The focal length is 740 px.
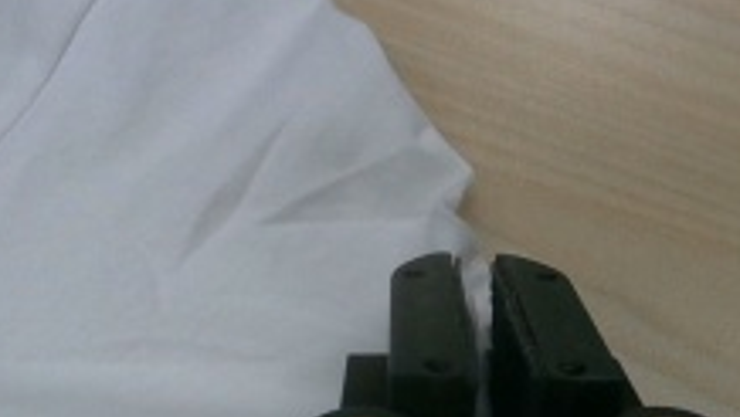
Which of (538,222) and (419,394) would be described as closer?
(419,394)

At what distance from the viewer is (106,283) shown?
3.95 inches

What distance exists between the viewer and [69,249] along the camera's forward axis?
0.356 feet

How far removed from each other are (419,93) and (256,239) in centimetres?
5.3

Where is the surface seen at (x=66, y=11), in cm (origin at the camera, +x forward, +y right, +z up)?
(15.0, -5.9, 3.8)

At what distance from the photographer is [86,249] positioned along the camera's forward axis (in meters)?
0.104

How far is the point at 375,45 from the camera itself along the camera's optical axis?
0.149 metres

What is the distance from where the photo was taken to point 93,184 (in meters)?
0.127

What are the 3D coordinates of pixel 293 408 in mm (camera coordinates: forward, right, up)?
(90, -9, -25)

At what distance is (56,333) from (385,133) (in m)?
0.066

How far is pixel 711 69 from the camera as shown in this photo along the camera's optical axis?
149mm

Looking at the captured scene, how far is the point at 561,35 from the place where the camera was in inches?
6.03

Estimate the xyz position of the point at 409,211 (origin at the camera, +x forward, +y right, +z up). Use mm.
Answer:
(111, 6, -1)

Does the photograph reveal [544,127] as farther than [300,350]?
Yes

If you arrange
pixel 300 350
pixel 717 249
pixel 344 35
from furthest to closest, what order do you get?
1. pixel 344 35
2. pixel 717 249
3. pixel 300 350

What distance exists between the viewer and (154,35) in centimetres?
14.8

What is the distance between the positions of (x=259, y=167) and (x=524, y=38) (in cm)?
6.7

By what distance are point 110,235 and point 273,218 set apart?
0.075 feet

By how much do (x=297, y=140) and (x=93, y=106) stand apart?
0.130ft

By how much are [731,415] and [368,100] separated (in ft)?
0.274

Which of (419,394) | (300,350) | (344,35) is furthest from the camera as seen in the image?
(344,35)

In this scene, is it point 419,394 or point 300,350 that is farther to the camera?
point 300,350

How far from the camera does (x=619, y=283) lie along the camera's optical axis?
0.124 m
